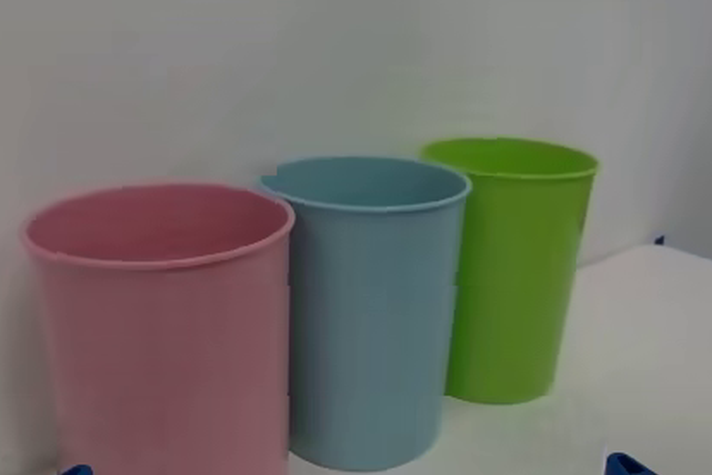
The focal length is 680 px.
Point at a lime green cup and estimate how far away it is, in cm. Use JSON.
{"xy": [523, 219], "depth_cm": 56.5}
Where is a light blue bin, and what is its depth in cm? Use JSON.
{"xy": [372, 264], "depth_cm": 47.2}
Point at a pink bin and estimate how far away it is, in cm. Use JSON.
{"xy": [169, 345], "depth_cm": 37.8}
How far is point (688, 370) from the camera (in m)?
0.710
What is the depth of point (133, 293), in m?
0.359
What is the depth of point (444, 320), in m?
0.533
